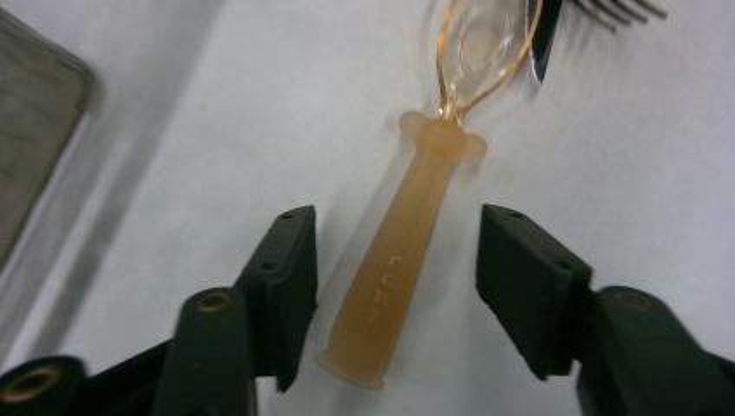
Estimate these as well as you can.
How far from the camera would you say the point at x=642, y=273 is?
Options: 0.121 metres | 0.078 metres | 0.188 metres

0.121 metres

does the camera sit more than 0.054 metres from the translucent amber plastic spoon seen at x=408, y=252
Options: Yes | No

Yes

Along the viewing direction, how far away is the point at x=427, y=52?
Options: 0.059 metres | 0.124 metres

0.124 metres

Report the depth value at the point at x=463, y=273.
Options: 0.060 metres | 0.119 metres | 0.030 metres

0.119 metres

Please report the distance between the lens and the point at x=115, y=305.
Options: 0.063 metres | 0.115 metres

0.115 metres

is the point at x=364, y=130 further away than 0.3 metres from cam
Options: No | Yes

No

